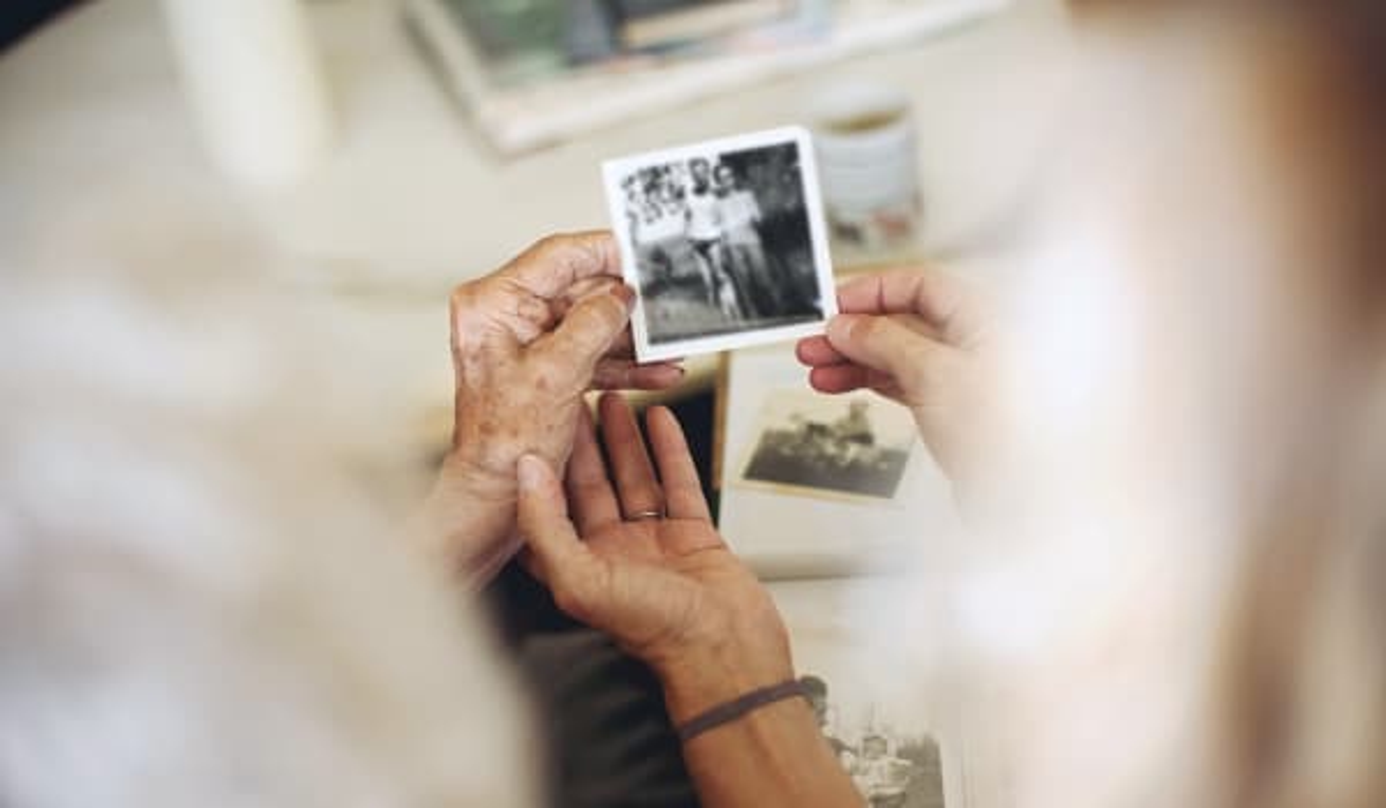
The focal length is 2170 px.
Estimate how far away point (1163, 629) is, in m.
0.906
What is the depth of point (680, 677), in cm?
90.6
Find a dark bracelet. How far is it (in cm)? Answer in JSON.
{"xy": [740, 707], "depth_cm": 90.1}
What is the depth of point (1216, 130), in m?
1.004
